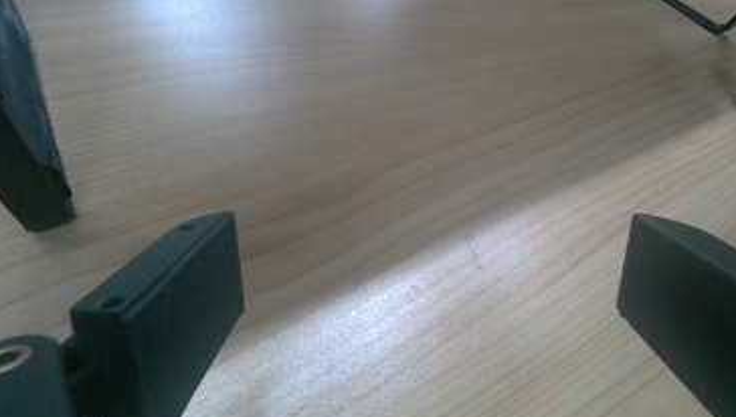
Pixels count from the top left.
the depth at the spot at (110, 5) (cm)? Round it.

24 centimeters

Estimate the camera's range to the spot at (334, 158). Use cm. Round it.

20 centimeters

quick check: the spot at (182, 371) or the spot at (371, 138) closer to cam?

the spot at (182, 371)

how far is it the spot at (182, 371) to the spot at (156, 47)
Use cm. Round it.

20 centimeters

